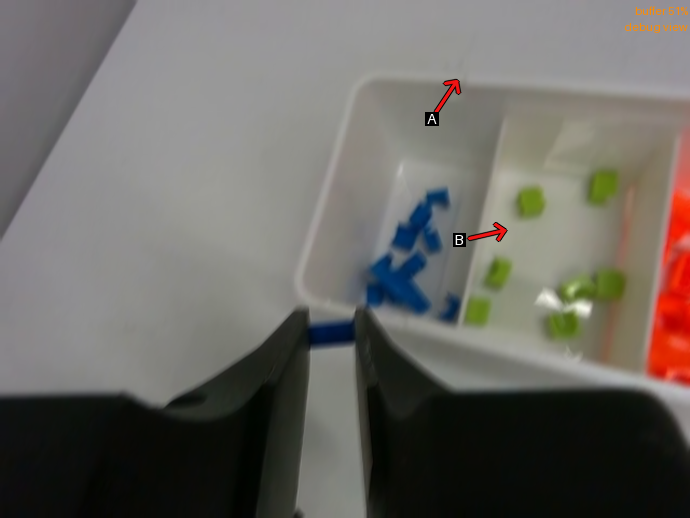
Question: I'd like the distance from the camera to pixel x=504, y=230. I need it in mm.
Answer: 293 mm.

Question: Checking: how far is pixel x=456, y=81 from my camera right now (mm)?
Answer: 233 mm.

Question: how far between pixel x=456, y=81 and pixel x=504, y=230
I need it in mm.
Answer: 109 mm.

